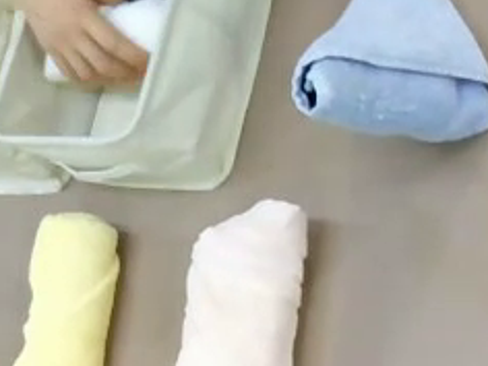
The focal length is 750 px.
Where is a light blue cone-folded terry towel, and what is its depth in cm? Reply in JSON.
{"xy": [400, 67], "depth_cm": 50.8}
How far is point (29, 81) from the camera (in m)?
0.77
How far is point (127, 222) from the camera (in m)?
0.77
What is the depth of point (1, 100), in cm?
74.2
